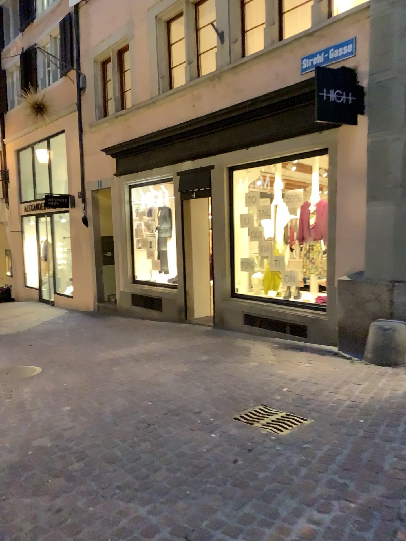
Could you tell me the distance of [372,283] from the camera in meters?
4.75

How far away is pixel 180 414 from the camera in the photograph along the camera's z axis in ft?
11.8

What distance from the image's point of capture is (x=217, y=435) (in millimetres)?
3115

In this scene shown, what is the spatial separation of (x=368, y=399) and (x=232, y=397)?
1116 mm

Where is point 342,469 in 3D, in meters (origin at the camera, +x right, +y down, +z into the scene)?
(0.80, 1.16, 2.55)

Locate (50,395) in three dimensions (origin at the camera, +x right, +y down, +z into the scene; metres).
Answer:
(-1.45, 1.25, 4.31)

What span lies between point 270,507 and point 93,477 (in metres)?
1.05

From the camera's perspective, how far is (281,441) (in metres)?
2.97

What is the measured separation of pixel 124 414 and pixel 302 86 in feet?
12.6

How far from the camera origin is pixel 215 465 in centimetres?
268

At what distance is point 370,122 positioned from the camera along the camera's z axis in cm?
471

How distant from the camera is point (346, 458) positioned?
8.76 feet

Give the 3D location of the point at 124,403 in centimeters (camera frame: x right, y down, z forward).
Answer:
(-68, 123, 396)

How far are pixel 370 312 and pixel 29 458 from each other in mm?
3484

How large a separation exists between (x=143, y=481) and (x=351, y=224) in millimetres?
3510

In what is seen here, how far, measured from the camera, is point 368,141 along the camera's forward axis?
4742 millimetres

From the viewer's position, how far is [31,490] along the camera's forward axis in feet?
8.20
